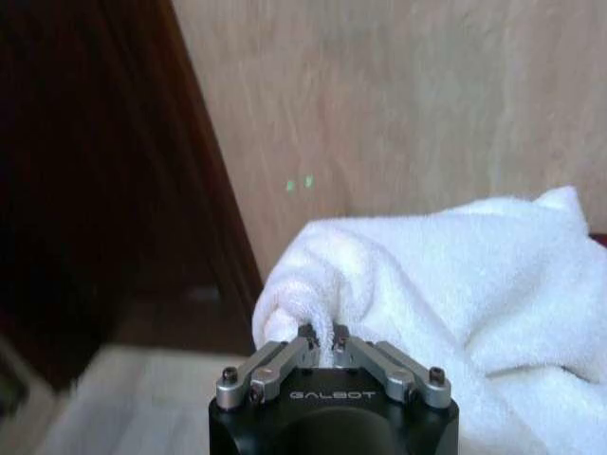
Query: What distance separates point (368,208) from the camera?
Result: approx. 42.2 cm
